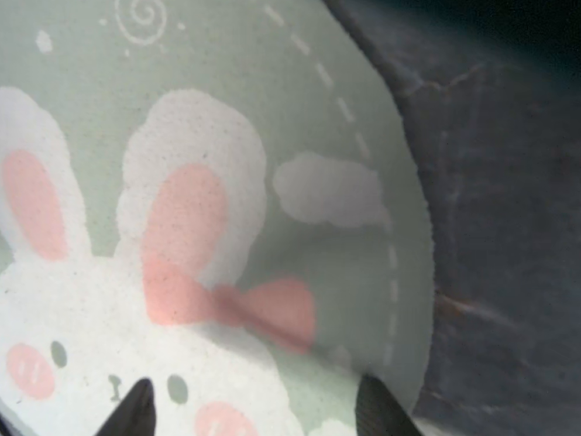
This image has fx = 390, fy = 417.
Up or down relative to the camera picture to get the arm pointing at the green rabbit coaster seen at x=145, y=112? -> Up
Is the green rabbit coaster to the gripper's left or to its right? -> Left
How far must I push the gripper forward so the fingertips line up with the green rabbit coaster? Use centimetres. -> 3.2 centimetres
